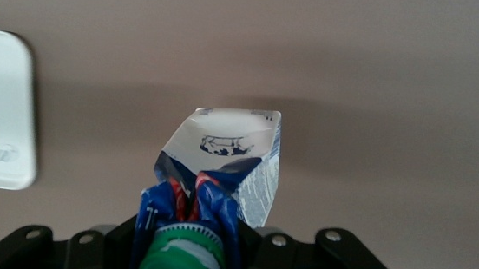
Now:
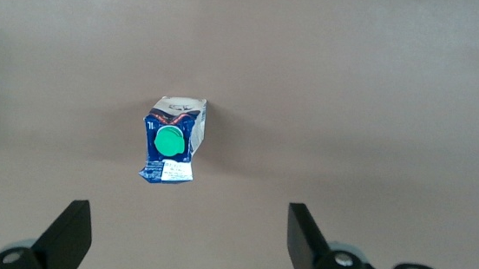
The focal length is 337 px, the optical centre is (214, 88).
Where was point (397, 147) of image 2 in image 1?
out of view
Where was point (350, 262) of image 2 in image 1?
on the gripper
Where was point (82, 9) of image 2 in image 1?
[170, 3]
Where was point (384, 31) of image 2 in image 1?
out of view
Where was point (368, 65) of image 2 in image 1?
out of view
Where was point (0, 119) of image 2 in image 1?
[65, 148]
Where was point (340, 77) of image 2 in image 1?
out of view
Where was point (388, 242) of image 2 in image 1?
out of view
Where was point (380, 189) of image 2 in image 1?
out of view
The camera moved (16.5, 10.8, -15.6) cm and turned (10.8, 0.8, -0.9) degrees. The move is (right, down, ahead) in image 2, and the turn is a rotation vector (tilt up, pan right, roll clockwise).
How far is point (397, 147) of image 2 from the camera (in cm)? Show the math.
Same point in image 1: out of view, so can't triangulate
Depth: about 57.5 cm
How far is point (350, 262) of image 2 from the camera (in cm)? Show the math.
Same point in image 1: it moves with the camera, so can't triangulate
Depth: about 10.2 cm
